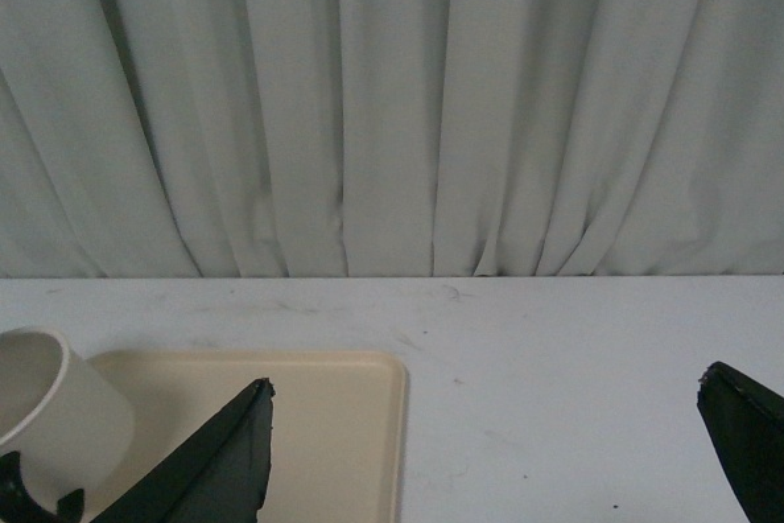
Quick question: if the gripper goes left, does it move away from the mug @ (66, 423)? True or false? False
In which vertical direction within the image would the gripper move away from the mug @ (66, 423)? Up
